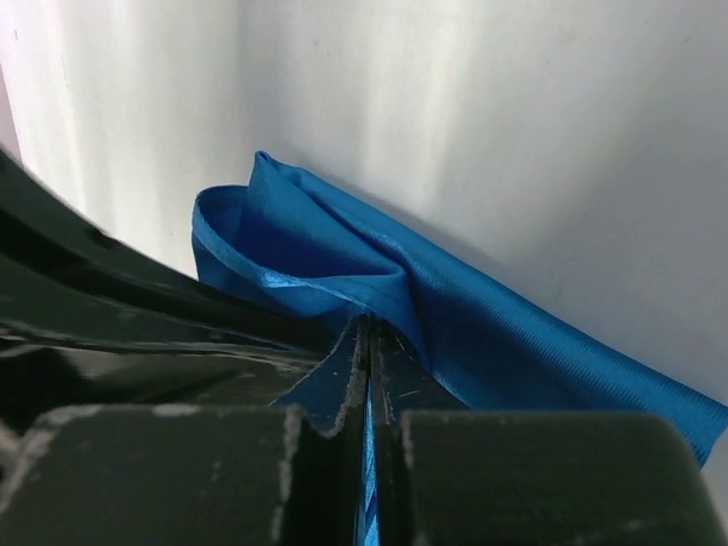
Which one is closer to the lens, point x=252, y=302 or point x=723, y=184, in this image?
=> Between point x=252, y=302 and point x=723, y=184, the one that comes first in depth is point x=723, y=184.
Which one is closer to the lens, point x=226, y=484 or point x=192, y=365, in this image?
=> Between point x=226, y=484 and point x=192, y=365, the one that comes first in depth is point x=226, y=484.
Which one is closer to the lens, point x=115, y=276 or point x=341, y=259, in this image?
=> Between point x=115, y=276 and point x=341, y=259, the one that comes first in depth is point x=115, y=276.
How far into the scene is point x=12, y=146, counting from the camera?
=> Seen from the camera, point x=12, y=146 lies at a depth of 54.9 cm.
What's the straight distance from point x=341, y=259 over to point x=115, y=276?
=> In the real scene, point x=341, y=259 and point x=115, y=276 are separated by 6.5 cm, point to point.
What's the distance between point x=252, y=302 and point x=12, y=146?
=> The straight-line distance between point x=252, y=302 and point x=12, y=146 is 57.8 cm.
